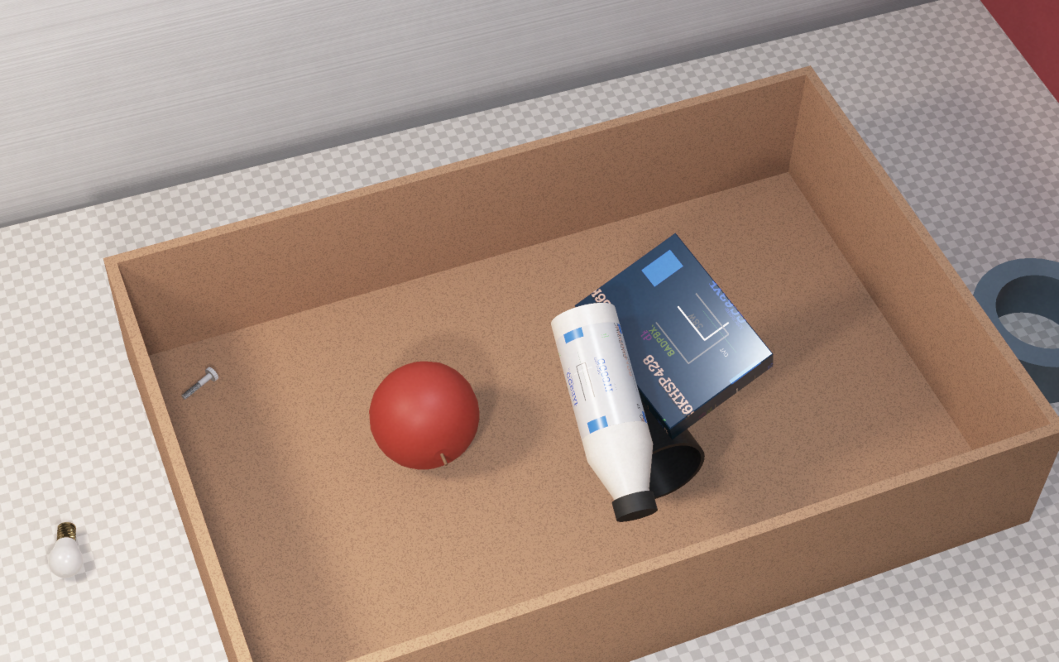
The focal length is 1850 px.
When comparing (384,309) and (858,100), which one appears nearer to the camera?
(384,309)

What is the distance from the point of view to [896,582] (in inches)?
54.05

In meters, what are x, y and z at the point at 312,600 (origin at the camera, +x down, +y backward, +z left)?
(0.197, -1.351, 0.159)

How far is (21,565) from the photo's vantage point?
1.368m

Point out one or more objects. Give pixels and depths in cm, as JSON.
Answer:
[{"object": "bolt", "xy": [201, 382], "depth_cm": 146.3}, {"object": "bottle", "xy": [607, 405], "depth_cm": 129.6}]

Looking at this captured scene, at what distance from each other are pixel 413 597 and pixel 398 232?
0.308 metres

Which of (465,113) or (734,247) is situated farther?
(465,113)

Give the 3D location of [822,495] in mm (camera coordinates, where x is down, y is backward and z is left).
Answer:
(126, -1417, -225)

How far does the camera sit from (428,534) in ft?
4.555

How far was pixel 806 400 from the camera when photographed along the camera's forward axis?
1.473 metres

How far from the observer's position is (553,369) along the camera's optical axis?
58.58 inches

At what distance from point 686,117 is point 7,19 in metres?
0.544

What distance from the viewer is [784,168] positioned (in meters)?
1.624

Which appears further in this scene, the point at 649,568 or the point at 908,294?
the point at 908,294

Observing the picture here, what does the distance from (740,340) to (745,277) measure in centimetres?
21.4

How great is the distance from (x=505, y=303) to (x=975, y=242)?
16.13 inches

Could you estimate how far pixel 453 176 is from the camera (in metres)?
1.467

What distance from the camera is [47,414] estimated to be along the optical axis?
145.4cm
